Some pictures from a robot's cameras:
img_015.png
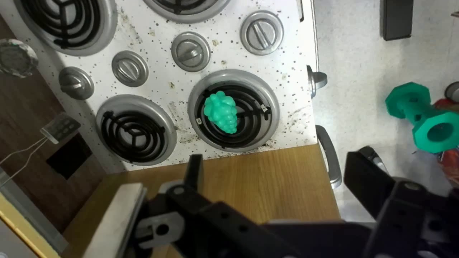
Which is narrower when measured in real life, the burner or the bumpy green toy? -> bumpy green toy
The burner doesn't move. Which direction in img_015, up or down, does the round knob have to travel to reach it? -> down
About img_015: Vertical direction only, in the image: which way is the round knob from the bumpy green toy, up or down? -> up
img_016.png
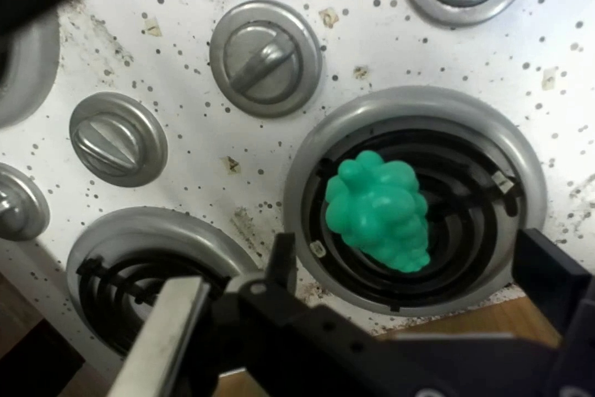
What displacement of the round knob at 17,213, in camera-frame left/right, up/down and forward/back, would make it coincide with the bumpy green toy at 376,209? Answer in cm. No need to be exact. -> right: 20; up: 0; back: 8
